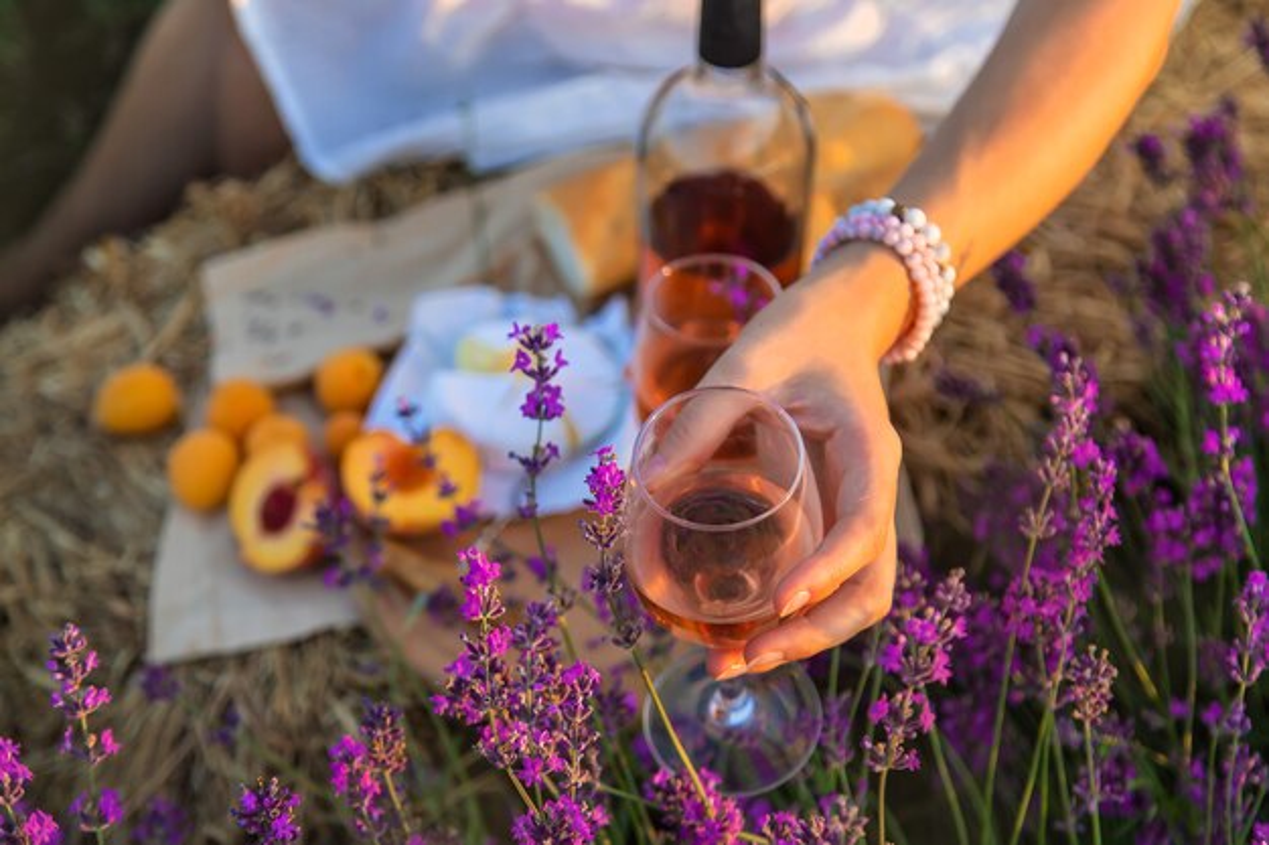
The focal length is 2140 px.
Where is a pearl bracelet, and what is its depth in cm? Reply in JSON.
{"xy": [913, 256], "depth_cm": 92.1}
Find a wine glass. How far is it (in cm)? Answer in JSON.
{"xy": [724, 578], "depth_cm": 79.6}
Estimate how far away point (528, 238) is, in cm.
123.0
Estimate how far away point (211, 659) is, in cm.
110.8
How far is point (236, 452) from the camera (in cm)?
115.8
